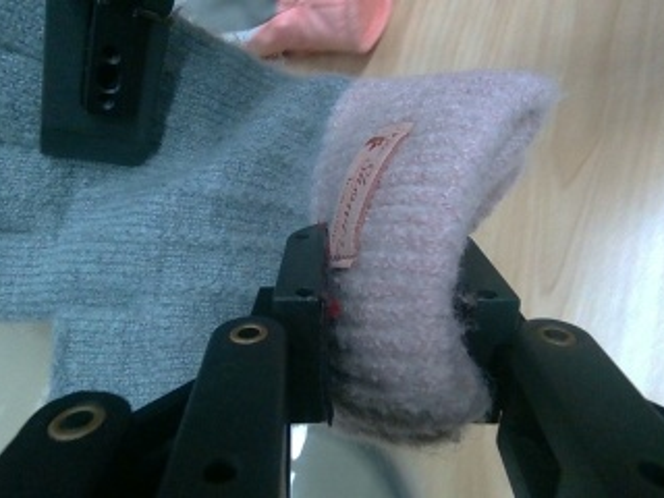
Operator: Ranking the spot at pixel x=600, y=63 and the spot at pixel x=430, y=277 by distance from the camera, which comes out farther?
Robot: spot at pixel x=600, y=63
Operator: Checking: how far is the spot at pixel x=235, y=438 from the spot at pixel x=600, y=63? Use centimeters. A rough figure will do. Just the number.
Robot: 28
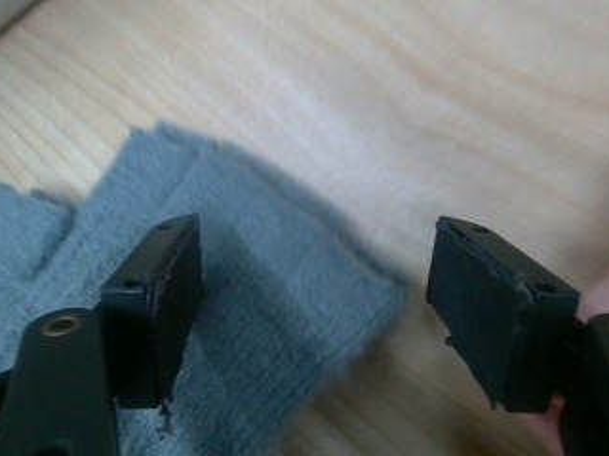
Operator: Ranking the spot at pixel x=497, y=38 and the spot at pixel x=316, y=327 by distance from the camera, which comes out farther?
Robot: spot at pixel x=497, y=38
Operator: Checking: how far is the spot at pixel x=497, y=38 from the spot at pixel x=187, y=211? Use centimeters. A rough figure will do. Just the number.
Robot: 12
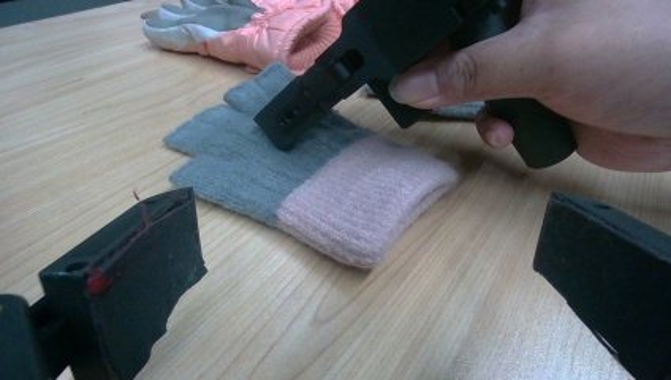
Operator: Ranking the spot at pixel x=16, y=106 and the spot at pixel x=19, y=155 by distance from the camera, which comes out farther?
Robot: spot at pixel x=16, y=106
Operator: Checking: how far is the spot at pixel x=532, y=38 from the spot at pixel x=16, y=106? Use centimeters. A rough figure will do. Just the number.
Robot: 32
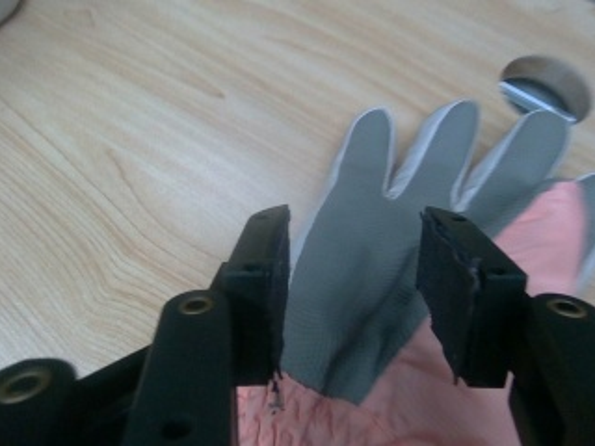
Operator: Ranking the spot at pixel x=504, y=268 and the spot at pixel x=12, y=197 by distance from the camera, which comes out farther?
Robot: spot at pixel x=12, y=197
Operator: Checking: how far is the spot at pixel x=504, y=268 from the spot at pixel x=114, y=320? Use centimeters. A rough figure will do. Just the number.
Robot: 15
